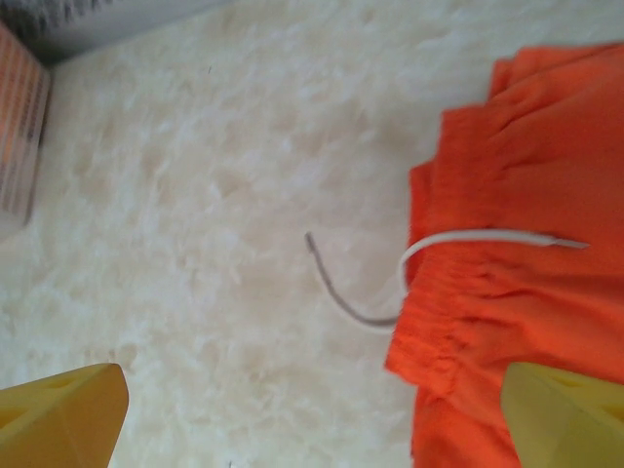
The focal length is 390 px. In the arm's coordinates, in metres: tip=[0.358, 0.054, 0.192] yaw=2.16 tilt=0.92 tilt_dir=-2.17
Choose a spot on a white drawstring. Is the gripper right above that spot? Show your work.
White drawstring: pixel (468, 239)
Going straight down, the gripper lands at: (425, 386)
Offset right in the image ≈ 0.035 m
Offset up in the image ≈ 0.078 m
Image right, in the arm's axes = (cos(yaw), sin(yaw)) = (cos(2.16), sin(2.16)) = (-0.556, 0.831)
Image up, in the arm's axes = (-sin(yaw), cos(yaw)) = (-0.831, -0.556)
Move = offset right × image right + offset up × image up = 0.035 × (-0.556, 0.831) + 0.078 × (-0.831, -0.556) = (-0.084, -0.014) m
New position = tip + move = (0.358, 0.054) + (-0.084, -0.014) = (0.274, 0.040) m
Distance to move = √((-0.084)² + (-0.014)²) = 0.085 m
Lined up (within 0.02 m)? 0.085 ≥ 0.02, so no
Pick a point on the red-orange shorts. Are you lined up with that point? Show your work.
Red-orange shorts: pixel (526, 250)
Going straight down, the gripper lands at: (425, 386)
Offset right in the image ≈ 0.062 m
Offset up in the image ≈ 0.068 m
Image right, in the arm's axes = (cos(yaw), sin(yaw)) = (cos(2.16), sin(2.16)) = (-0.556, 0.831)
Image up, in the arm's axes = (-sin(yaw), cos(yaw)) = (-0.831, -0.556)
Move = offset right × image right + offset up × image up = 0.062 × (-0.556, 0.831) + 0.068 × (-0.831, -0.556) = (-0.091, 0.014) m
New position = tip + move = (0.358, 0.054) + (-0.091, 0.014) = (0.267, 0.068) m
Distance to move = √((-0.091)² + 0.014²) = 0.092 m
Lined up (within 0.02 m)? 0.092 ≥ 0.02, so no
